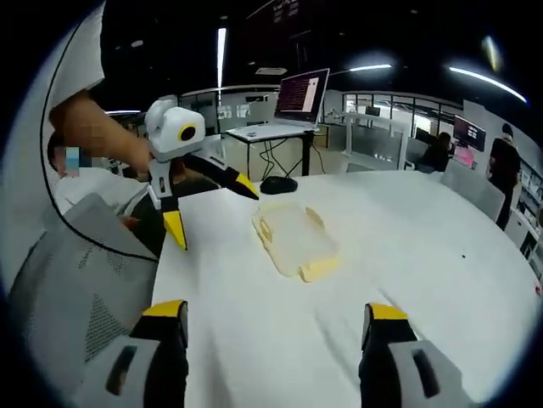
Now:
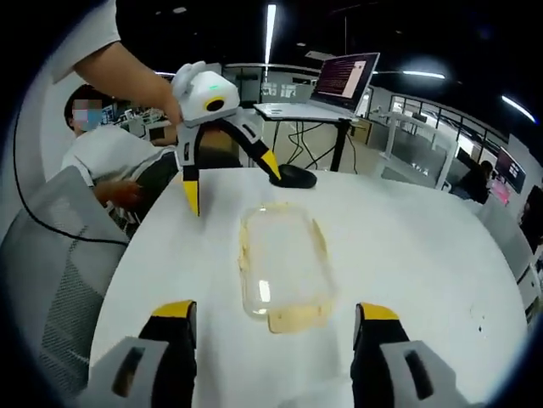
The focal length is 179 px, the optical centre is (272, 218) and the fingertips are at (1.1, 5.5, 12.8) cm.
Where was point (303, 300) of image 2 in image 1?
[317, 257]
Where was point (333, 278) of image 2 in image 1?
[333, 240]
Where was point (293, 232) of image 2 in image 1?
[293, 219]
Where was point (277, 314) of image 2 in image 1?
[306, 266]
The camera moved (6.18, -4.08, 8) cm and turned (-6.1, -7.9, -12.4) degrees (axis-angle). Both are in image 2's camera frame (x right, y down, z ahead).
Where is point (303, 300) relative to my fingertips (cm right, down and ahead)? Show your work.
In image 1: (317, 257)
Lens distortion: too large to triangulate
Depth by eye: about 18.2 cm
Right of the camera: about 3.5 cm
Down from the camera: about 9.2 cm
From the fingertips = (right, down, depth) - fingertips = (3.5, 9.2, 18.2) - (1.1, 5.5, 12.8) = (2.4, 3.7, 5.4) cm
Would the fingertips close on that exact spot? no
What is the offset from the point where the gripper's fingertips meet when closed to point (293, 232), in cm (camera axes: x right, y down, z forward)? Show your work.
In image 1: (293, 219)
Lens distortion: small
Without the rotation = (293, 219) rotated by (6.1, 7.9, 12.4) degrees = (320, 207)
Shift in x = 320 - 293 = 27 px
Pixels from centre = 320 - 272 = 48 px
Depth = (focal length * move right - pixels from centre * move ahead) / shift = (179 * 6.18 - 48 * 8) / 27 = (1106.22 - 384) / 27 = 722.22 / 27 = 26.7 cm
Right of the camera = (x - centre x) * depth / focal length = (293 - 272) * 26.7 / 179 = 3.1 cm
Down from the camera = (y - centre y) * depth / focal length = (232 - 218) * 26.7 / 179 = 2.1 cm
From the fingertips = (right, down, depth) - fingertips = (3.1, 2.1, 26.7) - (1.1, 5.5, 12.8) = (2.0, -3.4, 13.9) cm
Would the fingertips close on that exact spot? no
